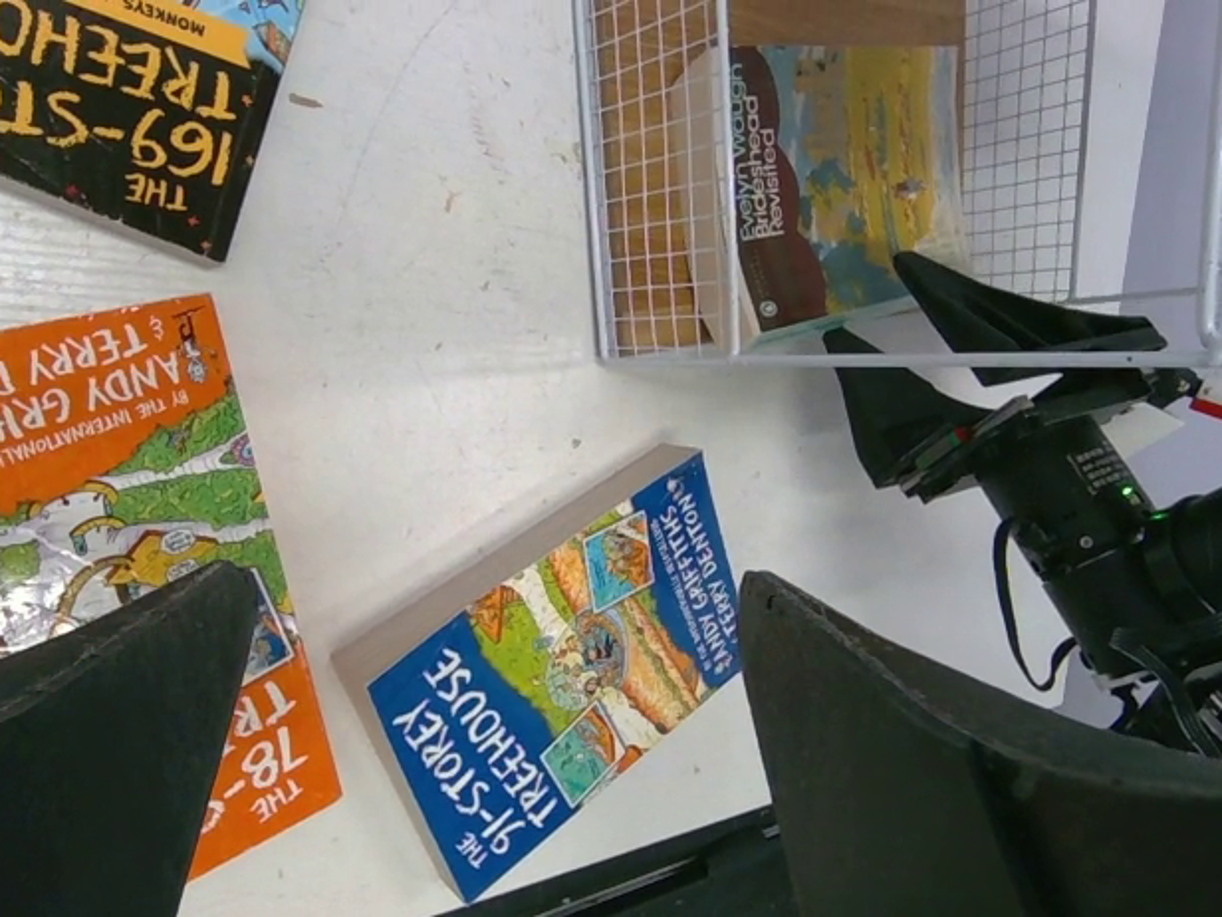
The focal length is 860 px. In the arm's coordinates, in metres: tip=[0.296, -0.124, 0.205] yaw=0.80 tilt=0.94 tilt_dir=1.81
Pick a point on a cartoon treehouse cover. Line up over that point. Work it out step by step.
Cartoon treehouse cover: pixel (2, 477)
Spot straight below the gripper: (211, 479)
Offset right in the picture ≈ -0.061 m
Offset up in the picture ≈ 0.006 m
Picture right, in the arm's axes = (cos(yaw), sin(yaw)) = (cos(0.80), sin(0.80)) = (0.697, 0.717)
Picture up, in the arm's axes = (-sin(yaw), cos(yaw)) = (-0.717, 0.697)
Move = offset right × picture right + offset up × picture up = -0.061 × (0.697, 0.717) + 0.006 × (-0.717, 0.697) = (-0.047, -0.040) m
New position = tip + move = (0.296, -0.124) + (-0.047, -0.040) = (0.249, -0.164) m
Distance to move = √((-0.047)² + (-0.040)²) = 0.062 m
Already lined up (within 0.02 m)? 0.062 ≥ 0.02, so no
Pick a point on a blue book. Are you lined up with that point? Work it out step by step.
Blue book: pixel (522, 683)
Spot straight below the gripper: (211, 479)
Offset right in the picture ≈ 0.128 m
Offset up in the picture ≈ -0.099 m
Picture right, in the arm's axes = (cos(yaw), sin(yaw)) = (cos(0.80), sin(0.80)) = (0.697, 0.717)
Picture up, in the arm's axes = (-sin(yaw), cos(yaw)) = (-0.717, 0.697)
Move = offset right × picture right + offset up × picture up = 0.128 × (0.697, 0.717) + (-0.099) × (-0.717, 0.697) = (0.160, 0.023) m
New position = tip + move = (0.296, -0.124) + (0.160, 0.023) = (0.456, -0.101) m
Distance to move = √(0.160² + 0.023²) = 0.162 m
Lined up (within 0.02 m)? 0.162 ≥ 0.02, so no
